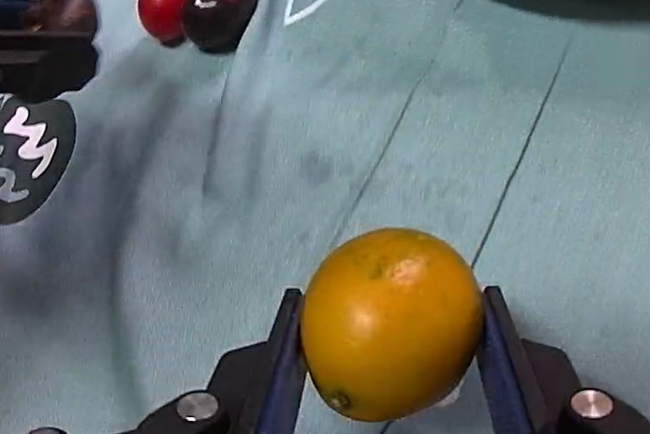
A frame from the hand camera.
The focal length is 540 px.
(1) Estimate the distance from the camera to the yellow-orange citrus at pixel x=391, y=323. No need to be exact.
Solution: 4 inches.
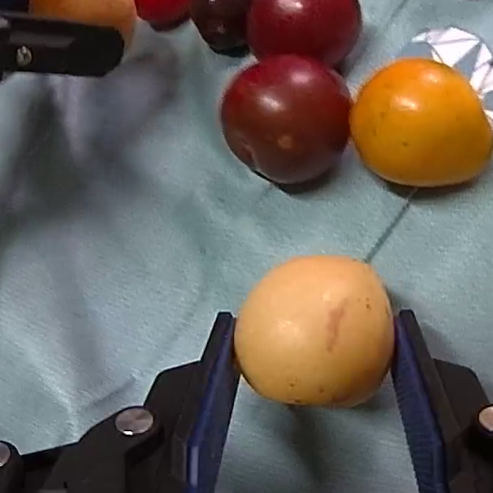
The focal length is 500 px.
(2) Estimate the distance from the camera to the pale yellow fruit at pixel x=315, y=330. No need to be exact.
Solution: 4 inches.
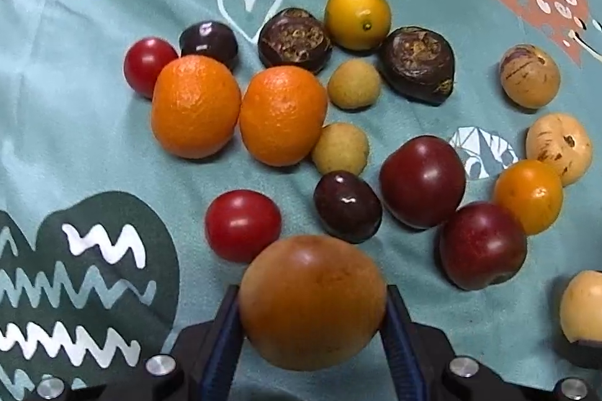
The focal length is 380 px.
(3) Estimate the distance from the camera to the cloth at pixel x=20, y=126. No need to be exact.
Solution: 7 inches.
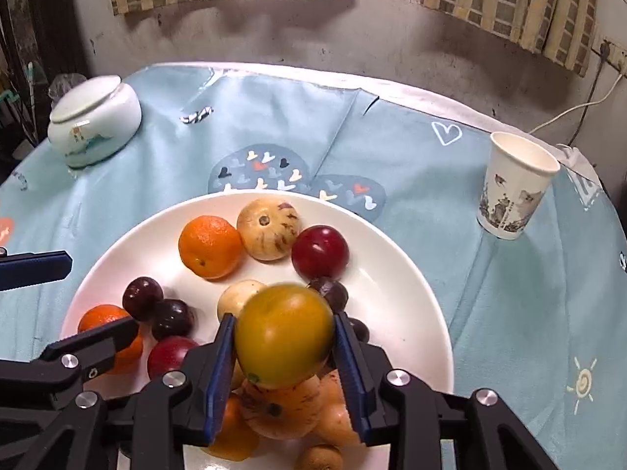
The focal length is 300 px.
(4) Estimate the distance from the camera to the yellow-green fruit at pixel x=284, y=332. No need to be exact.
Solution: 4 inches.
